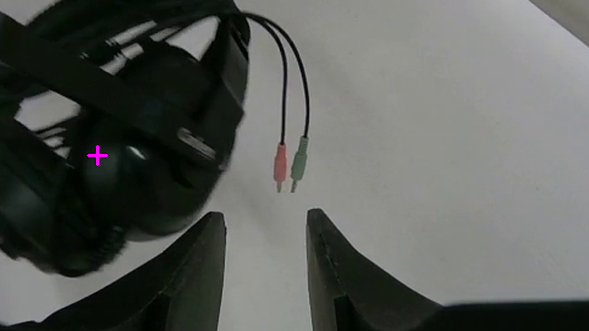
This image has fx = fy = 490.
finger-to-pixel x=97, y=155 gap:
8 cm
